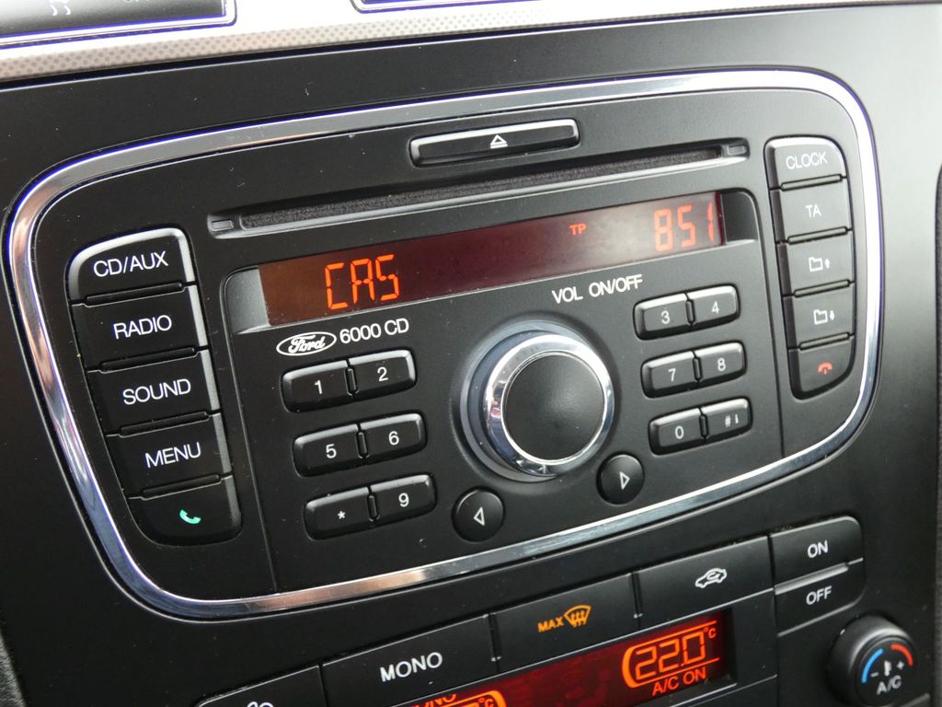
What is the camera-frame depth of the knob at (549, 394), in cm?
24.2
